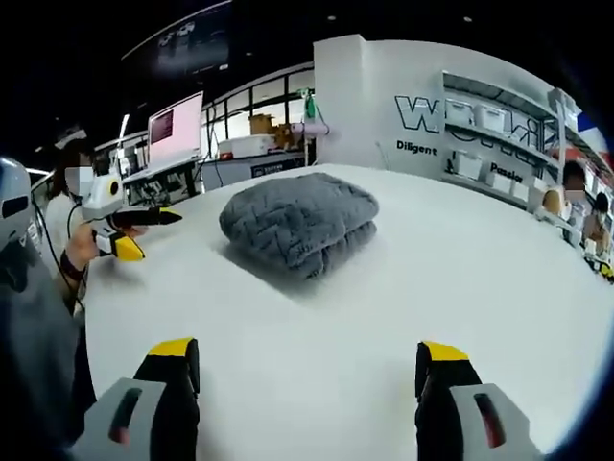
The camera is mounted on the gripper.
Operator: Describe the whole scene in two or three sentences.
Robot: A folded, textured grey cloth lies on a white work surface, with two yellow-tipped gripper fingers in the foreground. Another gripper device and a person are at the left, and more people are at the right edge. Behind them are a screen, a cluttered bench, a white wall with lettering and shelves holding white bins.
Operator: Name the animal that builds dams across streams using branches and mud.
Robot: The beaver
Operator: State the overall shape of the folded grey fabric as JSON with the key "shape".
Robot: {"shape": "rounded rectangle"}
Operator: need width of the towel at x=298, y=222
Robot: Approx. 0.167 m.
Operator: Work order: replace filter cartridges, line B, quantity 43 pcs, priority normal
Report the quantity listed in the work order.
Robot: 43 pcs
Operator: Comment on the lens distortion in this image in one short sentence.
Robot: The image has strong wide-angle distortion, with straight edges appearing curved.
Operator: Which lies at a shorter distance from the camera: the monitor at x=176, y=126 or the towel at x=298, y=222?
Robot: The towel.
